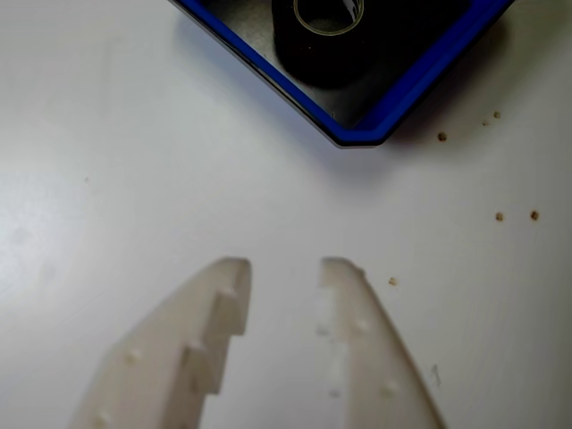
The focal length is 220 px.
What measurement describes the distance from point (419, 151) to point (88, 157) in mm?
260

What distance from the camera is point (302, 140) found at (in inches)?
6.79

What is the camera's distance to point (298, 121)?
17.5 centimetres

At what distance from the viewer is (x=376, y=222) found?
16.3cm

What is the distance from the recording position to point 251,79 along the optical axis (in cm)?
18.0

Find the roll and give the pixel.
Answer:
(327, 40)

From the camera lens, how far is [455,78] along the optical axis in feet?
0.58

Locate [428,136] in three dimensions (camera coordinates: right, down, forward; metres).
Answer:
(0.116, -0.061, 0.171)

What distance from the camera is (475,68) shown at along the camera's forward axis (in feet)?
0.58

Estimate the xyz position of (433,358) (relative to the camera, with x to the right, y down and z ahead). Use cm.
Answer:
(10.6, 10.0, 15.1)

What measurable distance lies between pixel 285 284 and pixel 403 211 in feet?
0.34

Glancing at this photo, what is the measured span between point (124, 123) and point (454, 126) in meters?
0.26

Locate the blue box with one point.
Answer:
(362, 137)

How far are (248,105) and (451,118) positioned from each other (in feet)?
0.53

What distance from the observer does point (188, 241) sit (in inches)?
6.45

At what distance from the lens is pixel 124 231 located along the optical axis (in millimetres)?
166
